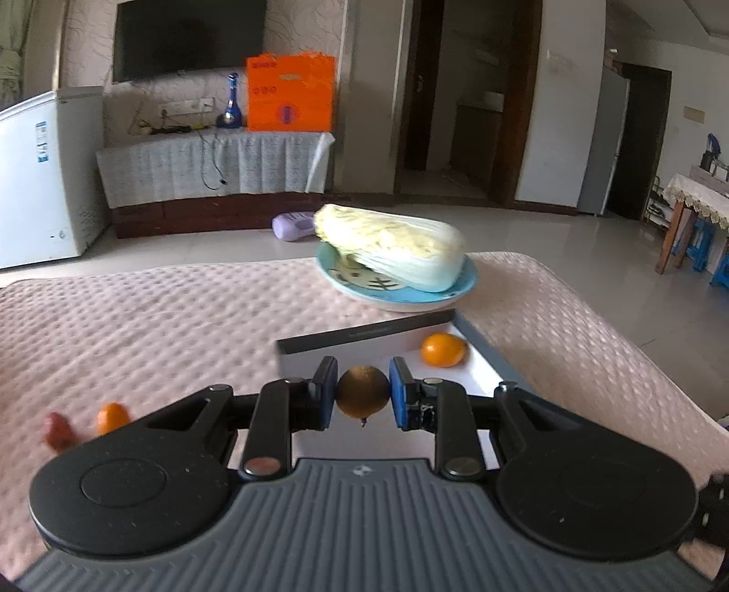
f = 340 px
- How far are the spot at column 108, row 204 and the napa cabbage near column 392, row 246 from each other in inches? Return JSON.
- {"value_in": 68.8}
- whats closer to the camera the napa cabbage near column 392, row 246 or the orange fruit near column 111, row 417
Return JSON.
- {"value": "orange fruit"}
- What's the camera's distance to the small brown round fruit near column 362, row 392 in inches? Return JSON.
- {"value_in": 5.1}
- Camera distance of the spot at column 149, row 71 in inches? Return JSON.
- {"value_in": 53.3}
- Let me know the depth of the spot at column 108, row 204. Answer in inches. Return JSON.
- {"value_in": 54.8}
